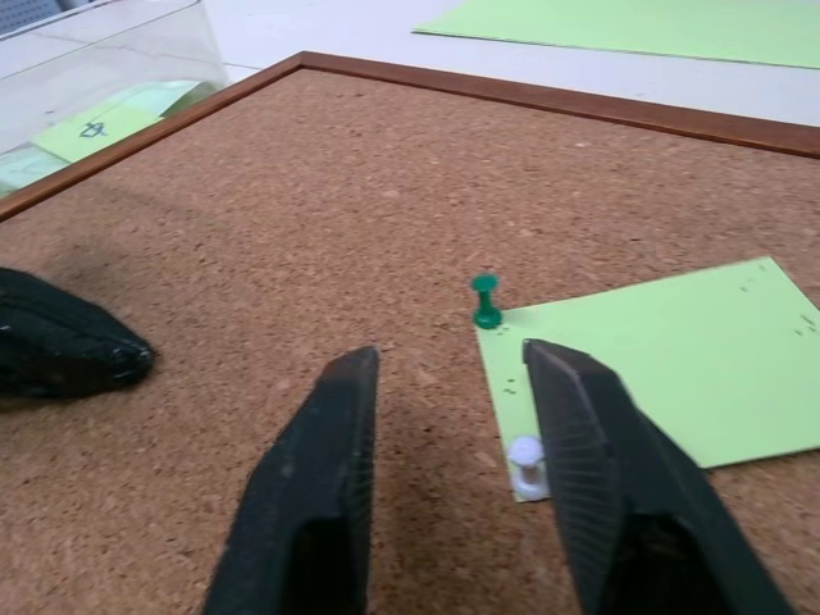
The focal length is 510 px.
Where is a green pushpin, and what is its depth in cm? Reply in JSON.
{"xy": [488, 314], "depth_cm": 13.0}
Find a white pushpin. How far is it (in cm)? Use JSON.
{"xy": [525, 454], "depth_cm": 9.6}
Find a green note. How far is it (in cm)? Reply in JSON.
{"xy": [738, 31], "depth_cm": 28.0}
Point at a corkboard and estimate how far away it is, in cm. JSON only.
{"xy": [320, 221], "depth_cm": 17.7}
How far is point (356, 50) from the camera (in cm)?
34.4
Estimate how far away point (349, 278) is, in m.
0.15
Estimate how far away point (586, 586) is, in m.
0.07
